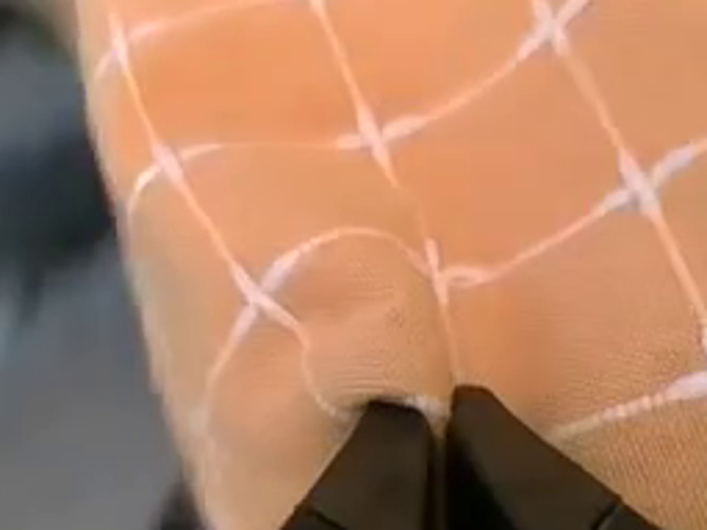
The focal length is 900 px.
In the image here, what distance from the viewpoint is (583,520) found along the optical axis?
0.071 m

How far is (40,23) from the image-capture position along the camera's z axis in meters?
0.483

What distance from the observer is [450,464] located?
0.291ft

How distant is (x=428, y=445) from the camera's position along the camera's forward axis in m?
0.089

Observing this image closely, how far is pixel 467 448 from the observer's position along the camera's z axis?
3.43 inches

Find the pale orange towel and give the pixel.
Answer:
[564, 162]
